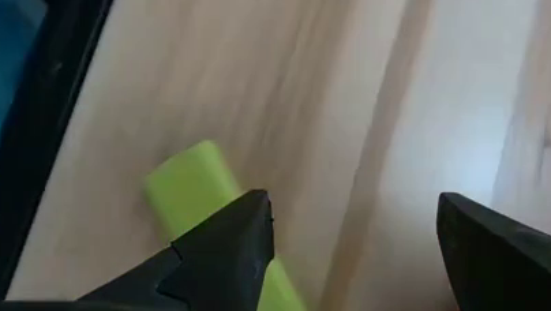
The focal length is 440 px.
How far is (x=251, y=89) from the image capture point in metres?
0.148

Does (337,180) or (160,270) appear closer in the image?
(160,270)

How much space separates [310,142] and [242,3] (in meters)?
0.054

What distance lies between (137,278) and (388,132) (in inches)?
3.79

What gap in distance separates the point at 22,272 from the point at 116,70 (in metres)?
0.072

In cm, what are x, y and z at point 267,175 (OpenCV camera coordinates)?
(-0.2, 0.6, 14.5)

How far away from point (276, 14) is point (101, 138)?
7.2cm

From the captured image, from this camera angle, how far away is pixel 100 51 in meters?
0.155

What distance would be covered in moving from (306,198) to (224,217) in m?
0.054

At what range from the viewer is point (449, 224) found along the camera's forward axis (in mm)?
97

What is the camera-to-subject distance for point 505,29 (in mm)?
139

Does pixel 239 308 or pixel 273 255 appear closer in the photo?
pixel 239 308

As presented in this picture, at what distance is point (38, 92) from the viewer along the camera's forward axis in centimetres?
15.6

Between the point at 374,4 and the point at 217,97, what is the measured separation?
6.1 centimetres

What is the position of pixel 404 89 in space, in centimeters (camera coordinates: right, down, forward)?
(4.3, -2.2, 14.2)

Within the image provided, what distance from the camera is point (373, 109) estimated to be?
142mm

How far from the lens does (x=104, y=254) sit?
14.9 cm

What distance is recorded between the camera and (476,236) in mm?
82

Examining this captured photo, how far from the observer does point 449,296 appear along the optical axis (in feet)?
0.441

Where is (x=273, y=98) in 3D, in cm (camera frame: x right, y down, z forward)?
(0.0, -1.9, 14.7)
